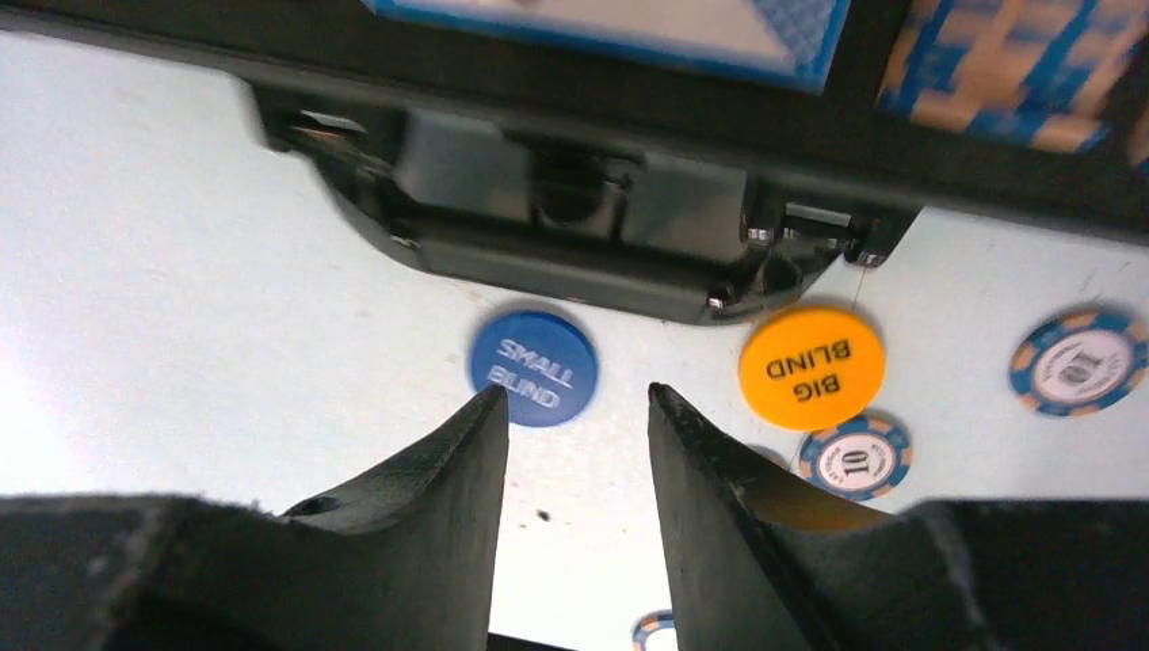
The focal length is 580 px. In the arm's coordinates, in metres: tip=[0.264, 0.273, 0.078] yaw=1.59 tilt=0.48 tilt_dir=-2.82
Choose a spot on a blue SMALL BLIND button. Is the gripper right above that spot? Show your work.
Blue SMALL BLIND button: pixel (533, 353)
Spot straight below the gripper: (604, 306)
Error right in the picture: about -0.025 m
Error up in the picture: about -0.019 m
Picture right, in the arm's axes = (cos(yaw), sin(yaw)) = (cos(1.59), sin(1.59)) = (-0.019, 1.000)
Picture up, in the arm's axes = (-sin(yaw), cos(yaw)) = (-1.000, -0.019)
Move = error right * picture right + error up * picture up = -0.025 * (-0.019, 1.000) + (-0.019) * (-1.000, -0.019) = (0.019, -0.025) m
Goal = tip + move = (0.264, 0.273) + (0.019, -0.025) = (0.283, 0.248) m
Length of the move = sqrt(0.019^2 + (-0.025)^2) = 0.031 m
Lined up (within 0.02 m)? 0.031 >= 0.02, so no
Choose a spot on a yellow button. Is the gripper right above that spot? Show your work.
Yellow button: pixel (812, 365)
Spot straight below the gripper: (604, 306)
Error right in the picture: about 0.073 m
Error up in the picture: about -0.017 m
Picture right, in the arm's axes = (cos(yaw), sin(yaw)) = (cos(1.59), sin(1.59)) = (-0.019, 1.000)
Picture up, in the arm's axes = (-sin(yaw), cos(yaw)) = (-1.000, -0.019)
Move = error right * picture right + error up * picture up = 0.073 * (-0.019, 1.000) + (-0.017) * (-1.000, -0.019) = (0.016, 0.073) m
Goal = tip + move = (0.264, 0.273) + (0.016, 0.073) = (0.280, 0.346) m
Length of the move = sqrt(0.016^2 + 0.073^2) = 0.075 m
Lined up (within 0.02 m)? 0.075 >= 0.02, so no
